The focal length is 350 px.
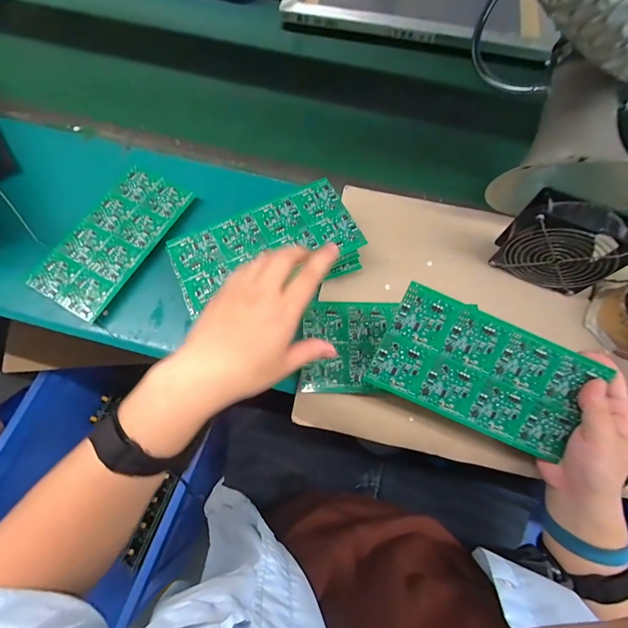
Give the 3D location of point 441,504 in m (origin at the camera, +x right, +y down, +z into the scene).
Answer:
(0.190, 0.284, 0.526)

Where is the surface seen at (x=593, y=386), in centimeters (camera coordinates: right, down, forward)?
(26.9, 7.0, 33.8)

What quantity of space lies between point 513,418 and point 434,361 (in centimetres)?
10.0

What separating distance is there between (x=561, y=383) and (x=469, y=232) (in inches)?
9.06

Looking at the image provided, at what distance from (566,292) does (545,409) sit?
7.55 inches

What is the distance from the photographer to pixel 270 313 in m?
0.299

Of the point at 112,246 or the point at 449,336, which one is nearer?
the point at 449,336

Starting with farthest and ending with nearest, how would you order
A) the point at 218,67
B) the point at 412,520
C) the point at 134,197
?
the point at 218,67, the point at 134,197, the point at 412,520

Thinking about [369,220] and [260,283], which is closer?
[260,283]

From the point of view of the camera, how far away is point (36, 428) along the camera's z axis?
0.796 metres

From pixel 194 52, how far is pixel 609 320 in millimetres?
908

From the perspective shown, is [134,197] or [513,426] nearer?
[513,426]

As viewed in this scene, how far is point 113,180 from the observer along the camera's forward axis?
1.668ft

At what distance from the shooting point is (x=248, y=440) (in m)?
0.544

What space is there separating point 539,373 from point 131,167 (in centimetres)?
58.5

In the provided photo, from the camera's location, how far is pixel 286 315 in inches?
11.99

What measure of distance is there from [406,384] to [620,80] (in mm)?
390

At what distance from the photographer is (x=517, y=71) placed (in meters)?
0.591

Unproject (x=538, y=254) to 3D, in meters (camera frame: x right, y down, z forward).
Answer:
(0.271, -0.072, 0.425)

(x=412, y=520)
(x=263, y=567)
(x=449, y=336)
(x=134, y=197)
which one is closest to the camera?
(x=263, y=567)

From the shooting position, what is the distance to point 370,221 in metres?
0.504

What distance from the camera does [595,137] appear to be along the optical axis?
0.404 m

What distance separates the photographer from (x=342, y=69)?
72.3 cm
